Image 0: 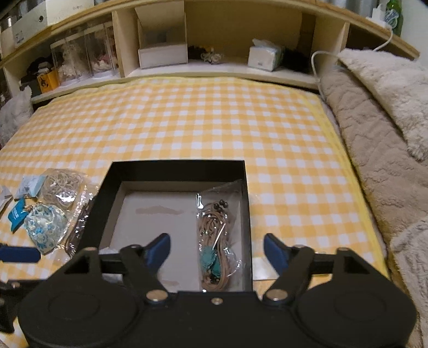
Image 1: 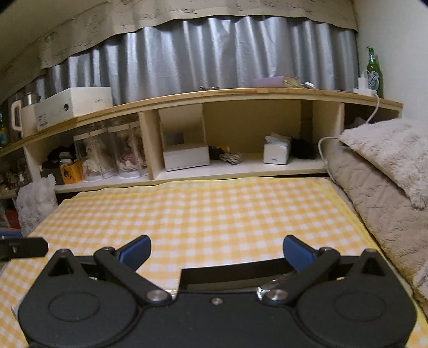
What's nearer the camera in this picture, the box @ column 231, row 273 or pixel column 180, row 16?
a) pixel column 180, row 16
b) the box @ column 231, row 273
b
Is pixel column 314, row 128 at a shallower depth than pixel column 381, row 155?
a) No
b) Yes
a
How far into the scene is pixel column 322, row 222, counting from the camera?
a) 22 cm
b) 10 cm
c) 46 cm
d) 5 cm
c
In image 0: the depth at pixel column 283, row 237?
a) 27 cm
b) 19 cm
a
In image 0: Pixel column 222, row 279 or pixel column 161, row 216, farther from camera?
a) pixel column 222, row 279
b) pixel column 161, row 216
b
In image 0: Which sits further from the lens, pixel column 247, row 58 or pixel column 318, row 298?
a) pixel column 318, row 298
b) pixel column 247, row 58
b
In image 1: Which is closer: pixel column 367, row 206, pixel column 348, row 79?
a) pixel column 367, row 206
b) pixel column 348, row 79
a
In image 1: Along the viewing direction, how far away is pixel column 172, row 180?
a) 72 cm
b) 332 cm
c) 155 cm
a
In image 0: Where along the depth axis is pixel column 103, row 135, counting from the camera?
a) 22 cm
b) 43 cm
b
